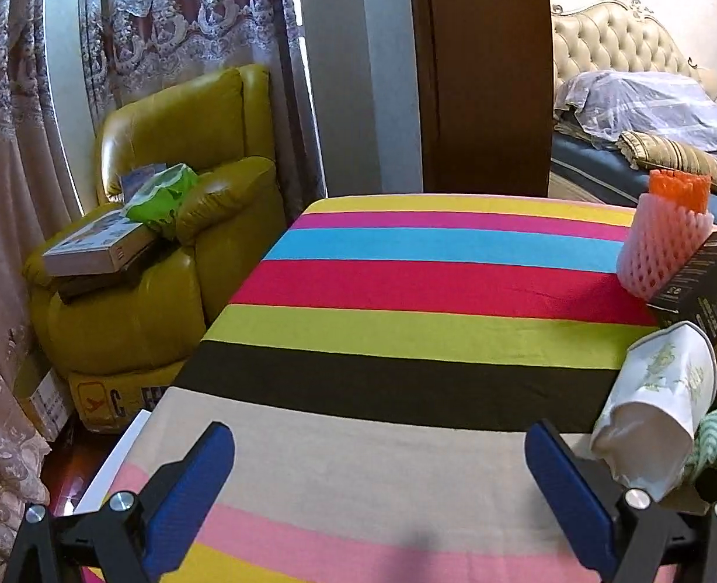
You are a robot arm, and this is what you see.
What is the distance between the spot at pixel (371, 354) and the spot at pixel (300, 297), measured point to point, in mm? No need to be exact.

88

What is the distance between the spot at pixel (205, 475) and the spot at pixel (272, 68), measured point to point, in mm? No need to be exact.

1703

What is the distance between the spot at pixel (193, 44) and the spot at pixel (309, 345), measured point to point, in mm? No need to be exact.

1811

which is deeper the spot at pixel (300, 297) or the spot at pixel (371, 354)

spot at pixel (300, 297)

depth of the spot at pixel (278, 427)
Give it in mm. No need to be exact.

176

